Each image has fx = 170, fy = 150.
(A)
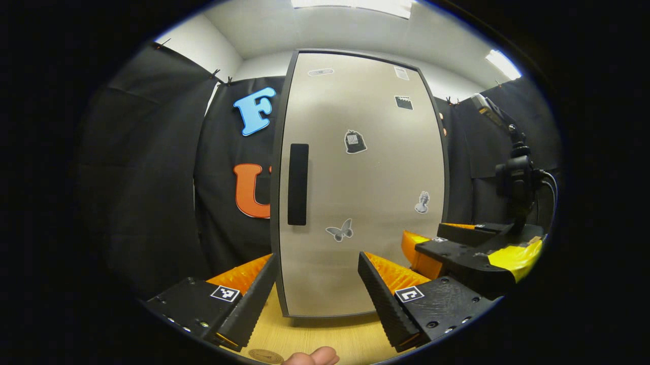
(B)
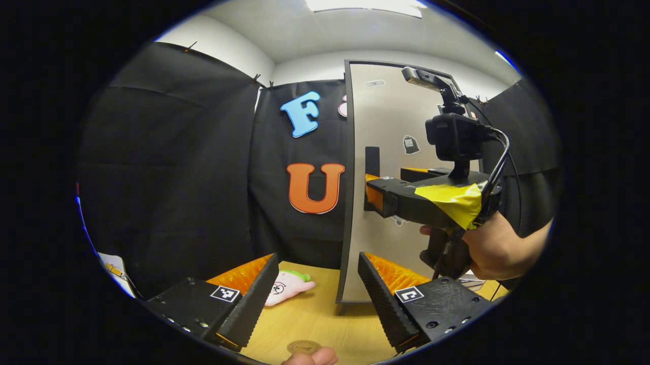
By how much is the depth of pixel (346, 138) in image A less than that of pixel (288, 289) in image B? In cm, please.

13.9 cm

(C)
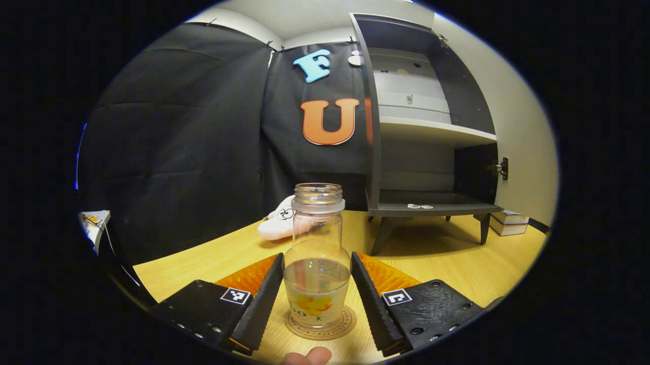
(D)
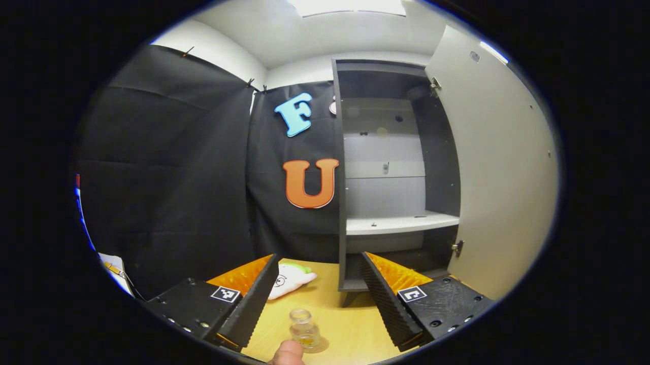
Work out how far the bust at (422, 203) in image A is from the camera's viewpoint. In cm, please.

29.0 cm

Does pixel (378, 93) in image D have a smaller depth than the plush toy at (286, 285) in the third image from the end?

no

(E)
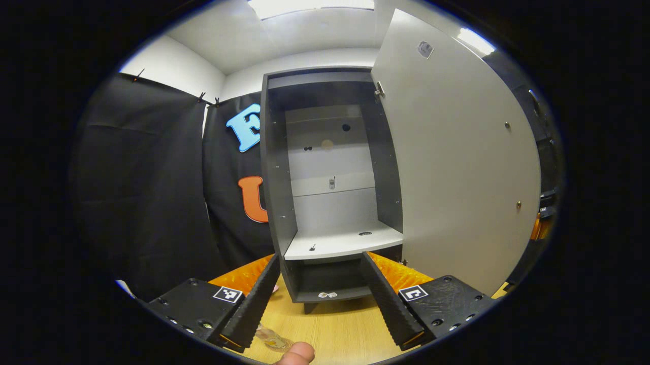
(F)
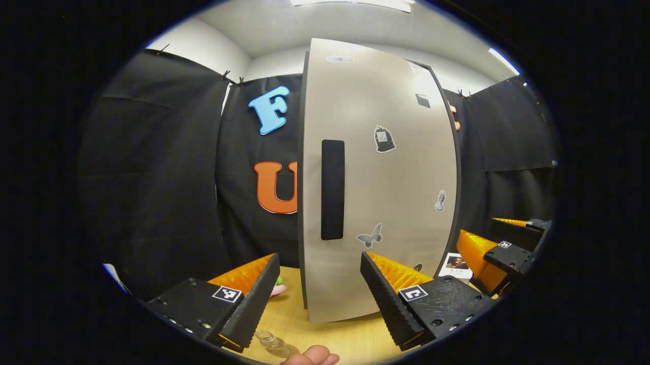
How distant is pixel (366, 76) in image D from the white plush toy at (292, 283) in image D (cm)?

84.5 cm

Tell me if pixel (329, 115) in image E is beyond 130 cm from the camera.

no

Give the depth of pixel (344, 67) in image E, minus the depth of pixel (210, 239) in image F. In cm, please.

-29.5 cm

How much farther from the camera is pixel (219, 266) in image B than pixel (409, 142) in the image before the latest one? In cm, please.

31.6 cm

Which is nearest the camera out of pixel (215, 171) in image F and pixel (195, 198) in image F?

pixel (195, 198) in image F

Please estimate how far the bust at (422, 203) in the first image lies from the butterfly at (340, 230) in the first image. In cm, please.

18.0 cm

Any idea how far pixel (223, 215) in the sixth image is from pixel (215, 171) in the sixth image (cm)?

27.9 cm

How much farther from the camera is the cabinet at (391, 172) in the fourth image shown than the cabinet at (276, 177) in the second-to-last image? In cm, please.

18.2 cm

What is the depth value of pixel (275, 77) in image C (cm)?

77.8 cm

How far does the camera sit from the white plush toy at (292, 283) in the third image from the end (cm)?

43.9 cm

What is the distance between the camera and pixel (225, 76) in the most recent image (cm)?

68.3 cm

